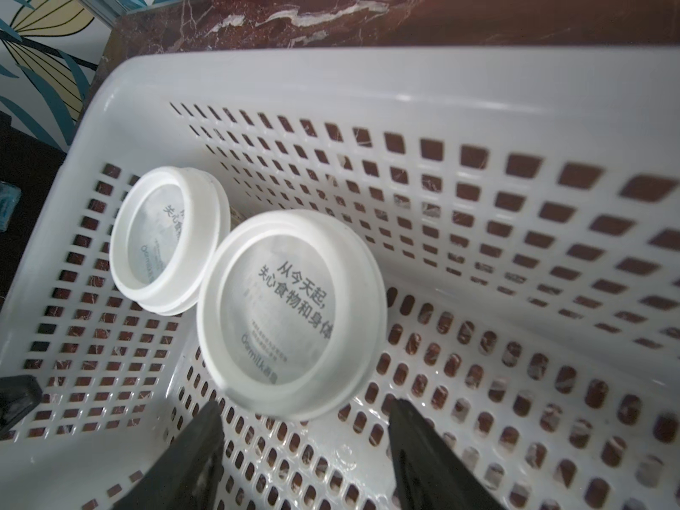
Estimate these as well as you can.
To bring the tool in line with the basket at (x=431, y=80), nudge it right.
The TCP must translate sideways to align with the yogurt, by 5 mm left.
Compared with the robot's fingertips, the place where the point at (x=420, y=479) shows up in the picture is lower.
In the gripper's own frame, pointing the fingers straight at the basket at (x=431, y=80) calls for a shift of 30 mm right and 91 mm up.
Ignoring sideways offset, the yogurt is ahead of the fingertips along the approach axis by 20 mm.
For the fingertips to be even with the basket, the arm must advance 15 mm.
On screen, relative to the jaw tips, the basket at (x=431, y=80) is higher.
